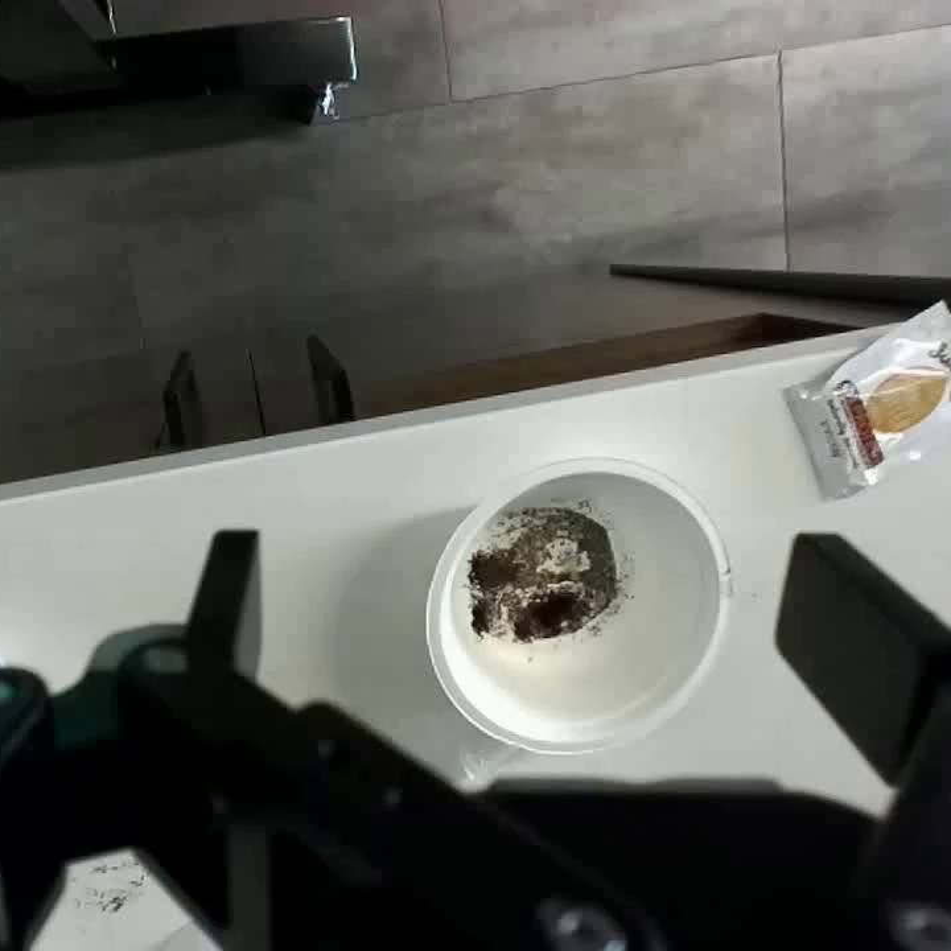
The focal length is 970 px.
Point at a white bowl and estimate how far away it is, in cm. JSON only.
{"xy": [577, 691], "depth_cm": 51.7}
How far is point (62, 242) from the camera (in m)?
1.305
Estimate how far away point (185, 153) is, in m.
1.303
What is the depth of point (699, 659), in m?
0.477
